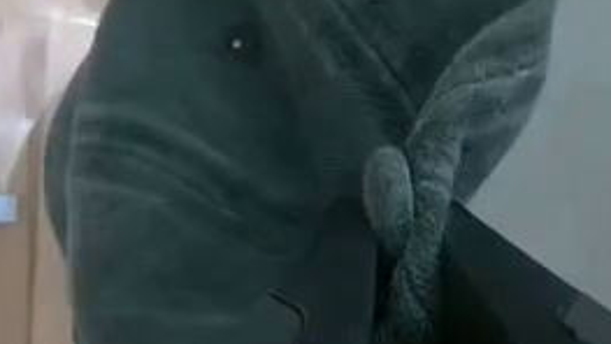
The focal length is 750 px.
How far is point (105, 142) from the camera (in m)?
0.12
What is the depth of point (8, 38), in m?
0.28
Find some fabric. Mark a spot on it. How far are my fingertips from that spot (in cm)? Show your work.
Where the fingertips would meet: pixel (398, 221), depth ≈ 10.9 cm
Fabric: pixel (314, 66), depth ≈ 11.2 cm
Forward = object depth - fingertip depth = 11.2 - 10.9 = 0.3 cm
Right of the fingertips ≈ -1.2 cm
Down from the fingertips ≈ -2.3 cm
Distance = sqrt(forward^2 + right^2 + down^2) = sqrt(0.3^2 + (-1.2)^2 + (-2.3)^2) = 2.6 cm
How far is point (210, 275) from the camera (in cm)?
11.3
